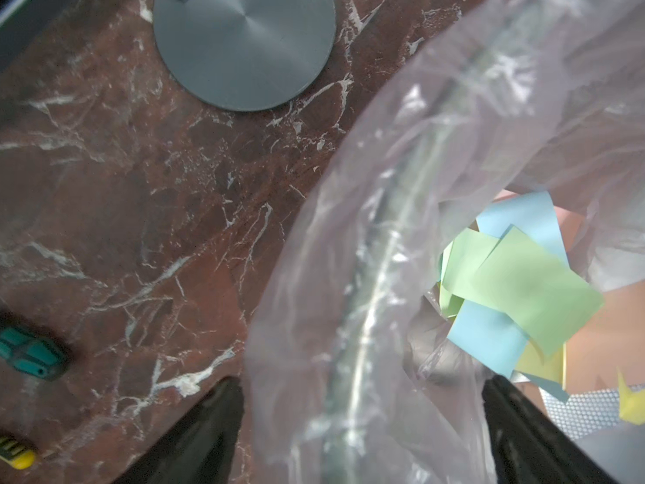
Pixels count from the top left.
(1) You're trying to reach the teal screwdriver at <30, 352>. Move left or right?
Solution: left
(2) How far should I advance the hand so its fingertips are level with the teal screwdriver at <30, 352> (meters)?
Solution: Something like 0.131 meters.
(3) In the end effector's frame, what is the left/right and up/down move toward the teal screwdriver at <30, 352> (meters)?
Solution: The gripper should go 0.312 meters to the left and 0.139 meters down.
